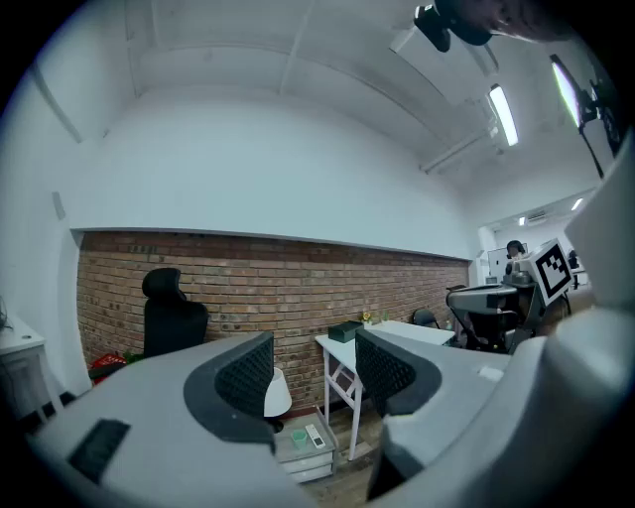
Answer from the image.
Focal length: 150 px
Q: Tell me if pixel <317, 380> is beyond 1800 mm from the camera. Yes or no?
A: No
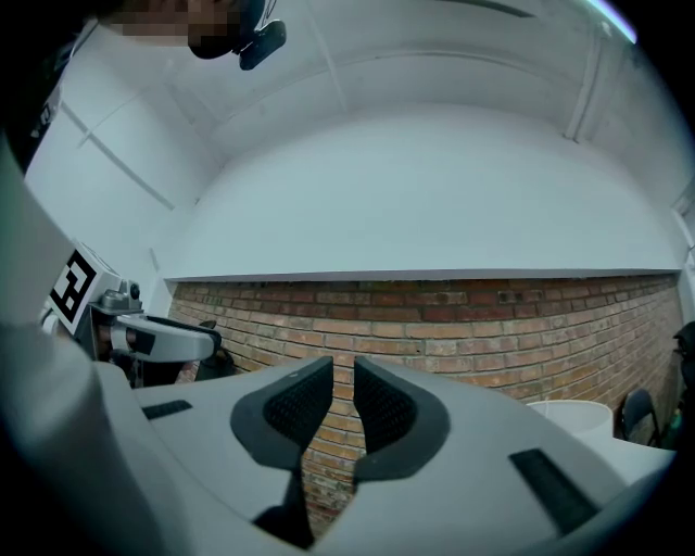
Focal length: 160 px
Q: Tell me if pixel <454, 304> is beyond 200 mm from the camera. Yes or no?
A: Yes
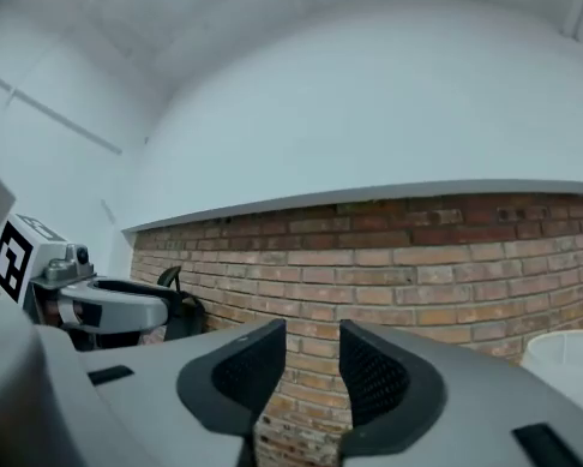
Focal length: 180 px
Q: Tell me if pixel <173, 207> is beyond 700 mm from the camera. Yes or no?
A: Yes
